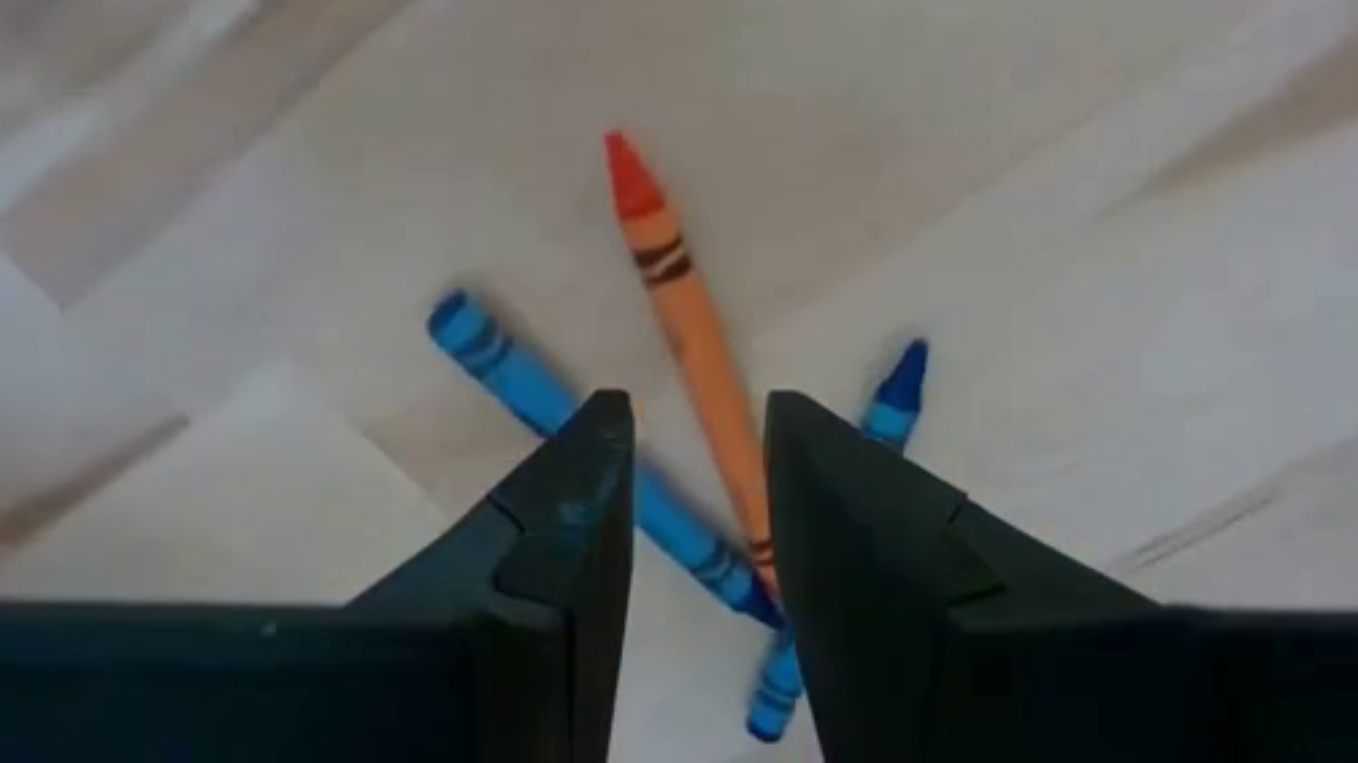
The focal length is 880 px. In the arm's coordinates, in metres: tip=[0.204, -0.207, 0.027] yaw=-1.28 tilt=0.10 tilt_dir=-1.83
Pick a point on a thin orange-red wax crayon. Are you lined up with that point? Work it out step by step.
Thin orange-red wax crayon: pixel (683, 334)
Going straight down, the gripper lands at: (669, 305)
Offset right in the picture ≈ 0.003 m
Offset up in the picture ≈ -0.005 m
Picture right, in the arm's axes = (cos(yaw), sin(yaw)) = (cos(-1.28), sin(-1.28)) = (0.287, -0.958)
Picture up, in the arm's axes = (-sin(yaw), cos(yaw)) = (0.958, 0.287)
Move = offset right × picture right + offset up × picture up = 0.003 × (0.287, -0.958) + (-0.005) × (0.958, 0.287) = (-0.004, -0.004) m
Goal = tip + move = (0.204, -0.207) + (-0.004, -0.004) = (0.200, -0.211) m
Length of the move = √((-0.004)² + (-0.004)²) = 0.006 m
Lined up (within 0.02 m)? 0.006 < 0.02, so yes
